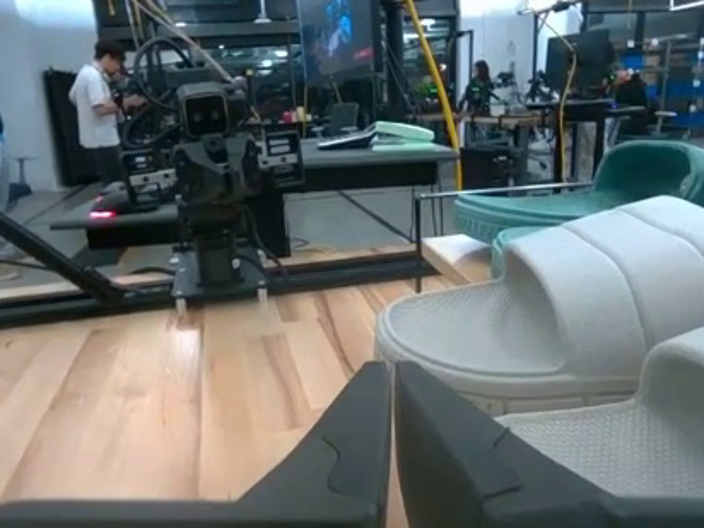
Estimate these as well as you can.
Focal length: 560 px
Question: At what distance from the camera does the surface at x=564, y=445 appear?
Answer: 125 millimetres

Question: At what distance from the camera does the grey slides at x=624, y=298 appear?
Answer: 172 millimetres

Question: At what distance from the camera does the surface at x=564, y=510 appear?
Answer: 44 millimetres

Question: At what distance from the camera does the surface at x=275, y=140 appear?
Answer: 612 millimetres

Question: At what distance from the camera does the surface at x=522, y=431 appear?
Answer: 131 millimetres

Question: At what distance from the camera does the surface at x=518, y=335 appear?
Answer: 197 millimetres

